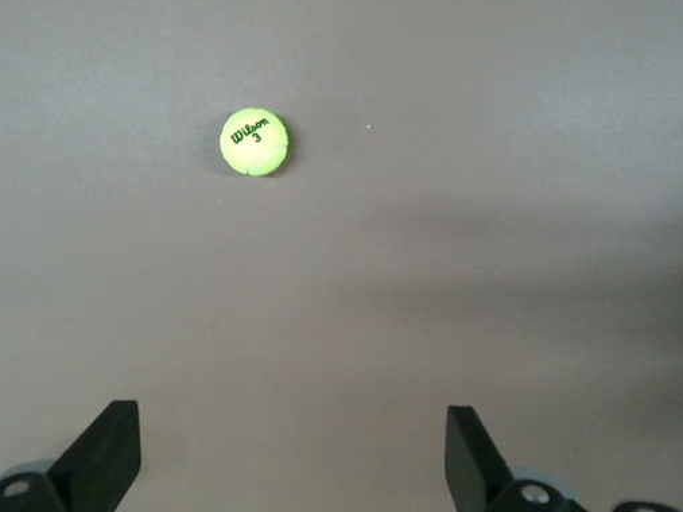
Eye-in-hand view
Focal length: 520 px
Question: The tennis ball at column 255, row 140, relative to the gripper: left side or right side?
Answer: Left for the tennis ball at column 255, row 140.

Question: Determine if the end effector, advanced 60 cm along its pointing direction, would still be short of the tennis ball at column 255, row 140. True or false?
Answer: false

